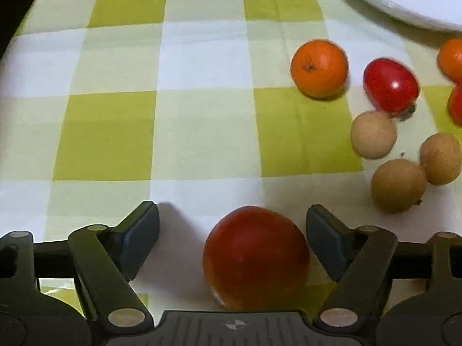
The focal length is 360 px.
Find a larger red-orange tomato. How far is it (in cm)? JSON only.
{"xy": [255, 252], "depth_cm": 12.0}
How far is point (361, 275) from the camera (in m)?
0.076
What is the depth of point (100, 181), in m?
0.177
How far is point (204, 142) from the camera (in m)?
0.191
